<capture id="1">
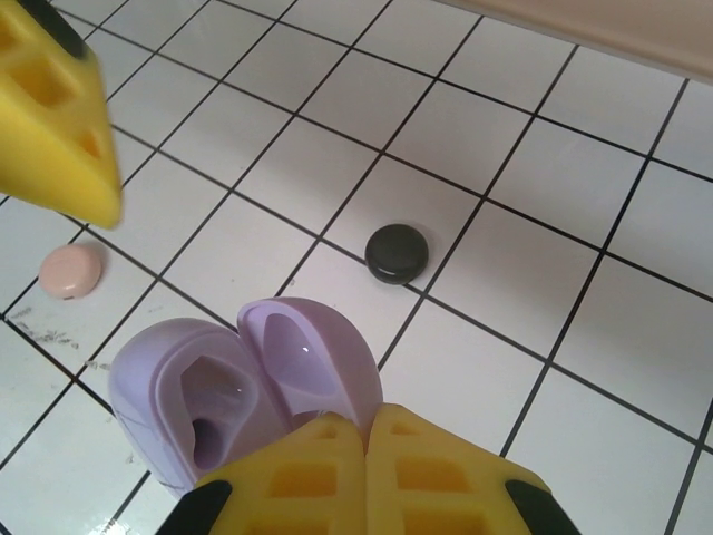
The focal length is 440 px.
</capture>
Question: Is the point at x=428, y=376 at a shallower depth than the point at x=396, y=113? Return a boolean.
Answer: True

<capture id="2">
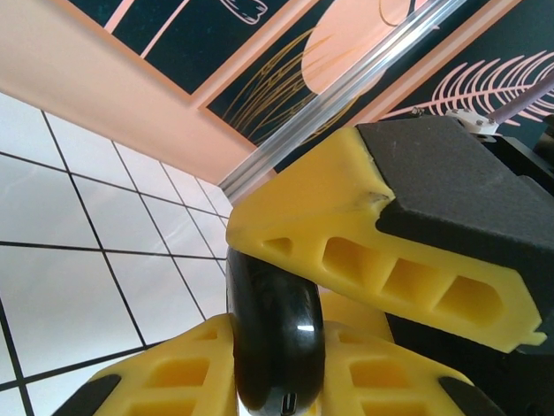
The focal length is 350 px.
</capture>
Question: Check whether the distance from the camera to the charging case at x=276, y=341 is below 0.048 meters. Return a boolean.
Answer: False

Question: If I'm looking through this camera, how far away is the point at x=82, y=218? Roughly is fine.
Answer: 0.33 meters

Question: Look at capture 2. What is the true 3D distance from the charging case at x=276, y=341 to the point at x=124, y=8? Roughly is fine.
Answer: 0.45 meters

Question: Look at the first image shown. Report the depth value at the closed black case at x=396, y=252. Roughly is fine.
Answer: 0.34 meters

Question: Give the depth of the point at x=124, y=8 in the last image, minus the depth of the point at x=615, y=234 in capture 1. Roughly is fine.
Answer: 0.05 meters

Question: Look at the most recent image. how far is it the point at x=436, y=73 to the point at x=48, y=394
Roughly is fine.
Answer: 0.77 meters

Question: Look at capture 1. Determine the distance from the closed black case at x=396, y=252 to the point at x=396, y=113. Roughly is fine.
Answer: 0.16 meters

